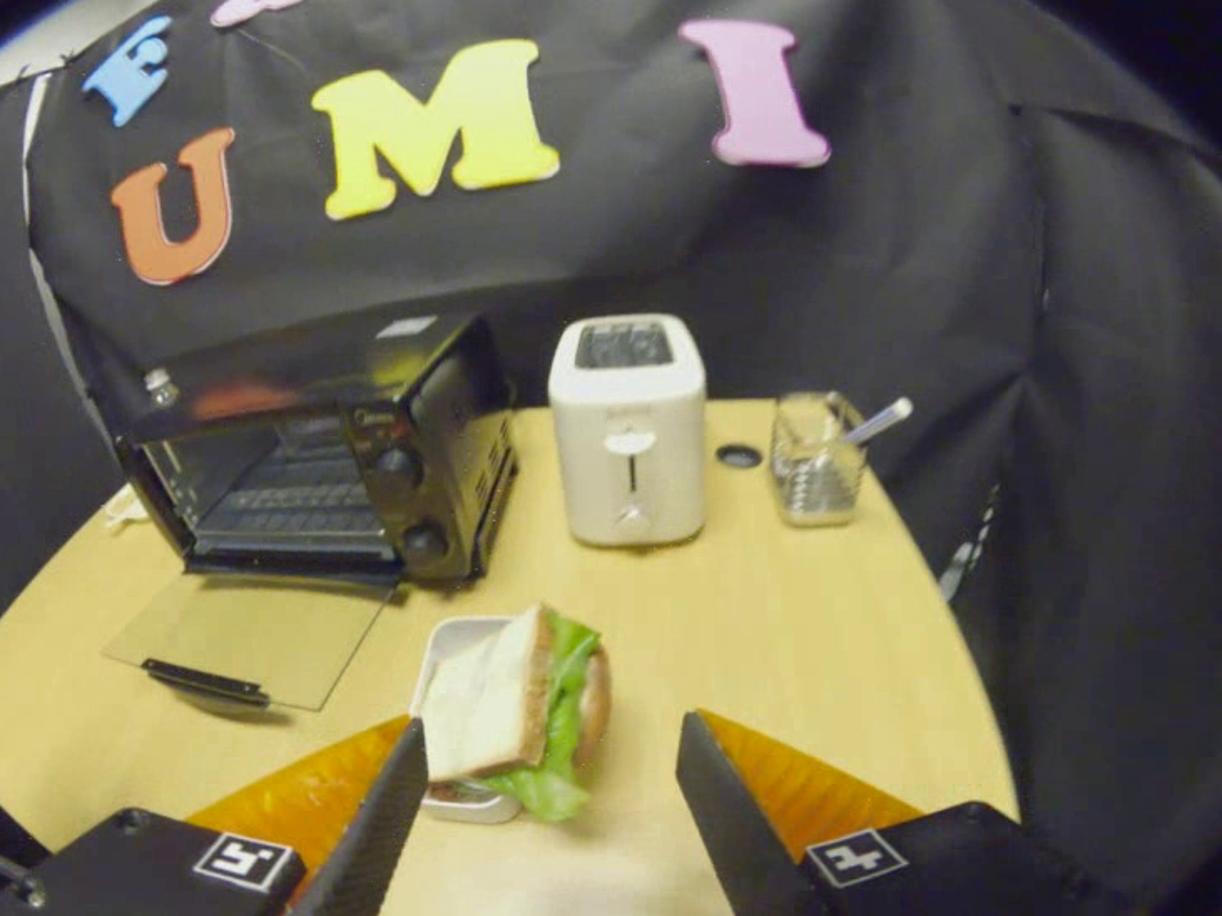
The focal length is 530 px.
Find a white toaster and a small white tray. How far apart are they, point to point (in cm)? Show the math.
White toaster: at (627, 371), depth ≈ 40.4 cm
Small white tray: at (463, 631), depth ≈ 36.1 cm
Difference across the image ≈ 25.1 cm
Depth difference = 40.4 − 36.1 = 4.3 cm
Distance = √(difference across the image² + depth difference²) = √(25.1² + 4.3²) = 25.5 cm
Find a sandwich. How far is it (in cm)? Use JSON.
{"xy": [552, 697], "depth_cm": 23.2}
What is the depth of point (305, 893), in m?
0.061
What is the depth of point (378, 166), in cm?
58.8
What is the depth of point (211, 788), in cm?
29.0
